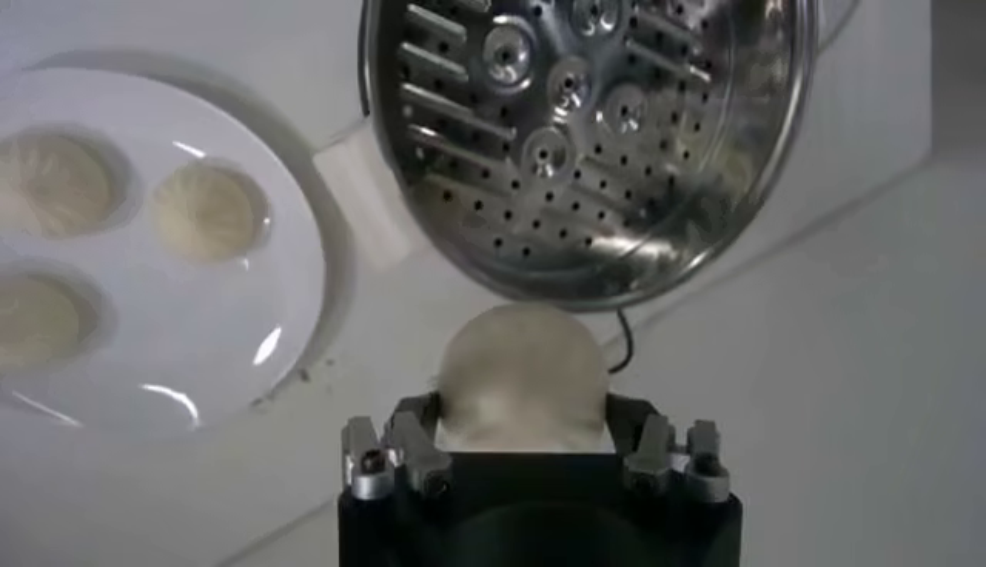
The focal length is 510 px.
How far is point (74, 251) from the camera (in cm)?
42.5
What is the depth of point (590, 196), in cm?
39.8
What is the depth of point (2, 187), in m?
0.387
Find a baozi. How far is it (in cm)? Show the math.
Pixel: (521, 378)
Edges: (438, 377), (609, 377)
Apparent span = 609 - 438 = 171 px
True span ≈ 7.9 cm
Depth = focal length · true span / apparent span = 510 · 7.9 / 171 = 23.6 cm
